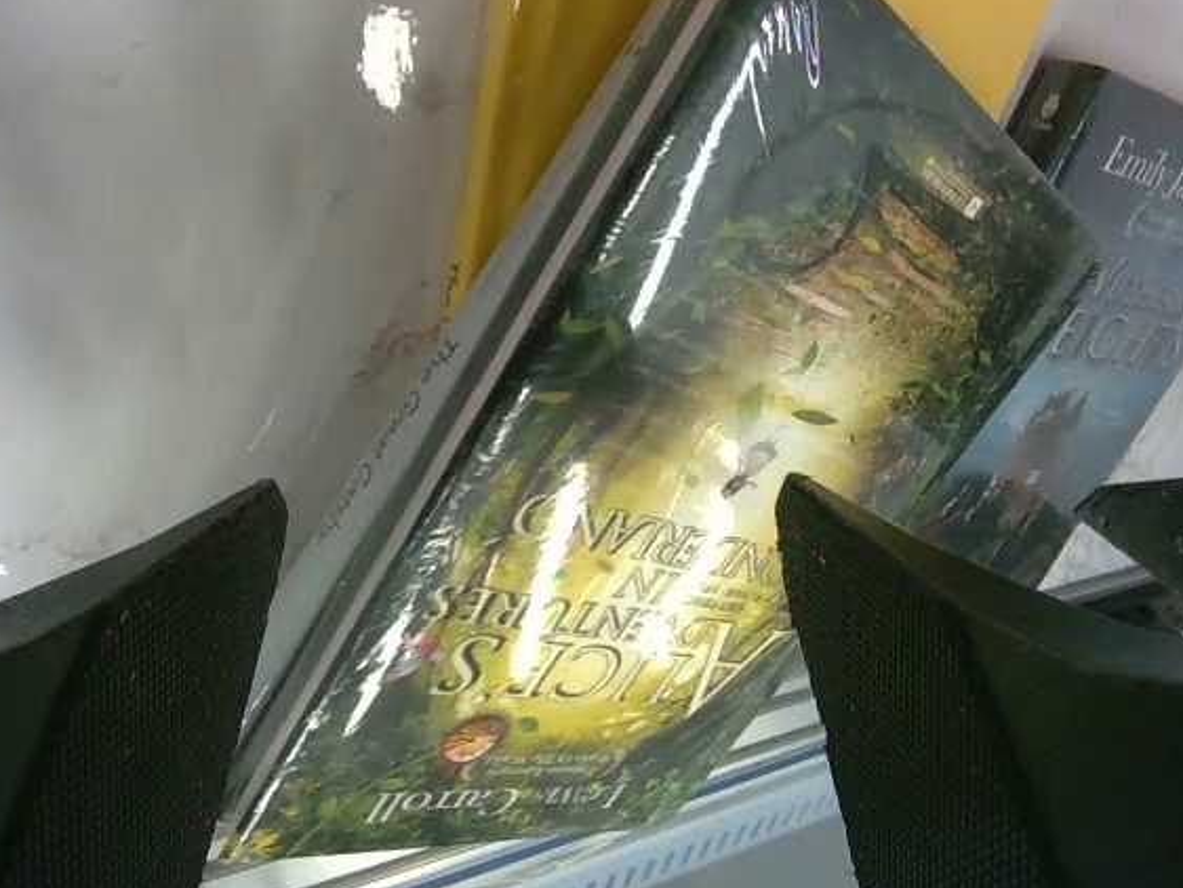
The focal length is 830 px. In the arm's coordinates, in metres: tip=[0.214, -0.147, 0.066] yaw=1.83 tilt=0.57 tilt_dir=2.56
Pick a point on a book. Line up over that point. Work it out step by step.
Book: pixel (809, 266)
Where the gripper would land: (509, 477)
Offset right in the picture ≈ 0.064 m
Offset up in the picture ≈ 0.032 m
Picture right, in the arm's axes = (cos(yaw), sin(yaw)) = (cos(1.83), sin(1.83)) = (-0.256, 0.967)
Picture up, in the arm's axes = (-sin(yaw), cos(yaw)) = (-0.967, -0.256)
Move = offset right × picture right + offset up × picture up = 0.064 × (-0.256, 0.967) + 0.032 × (-0.967, -0.256) = (-0.047, 0.054) m
Goal = tip + move = (0.214, -0.147) + (-0.047, 0.054) = (0.167, -0.093) m
Length of the move = √((-0.047)² + 0.054²) = 0.072 m
Lined up already (within 0.02 m)? 0.072 ≥ 0.02, so no
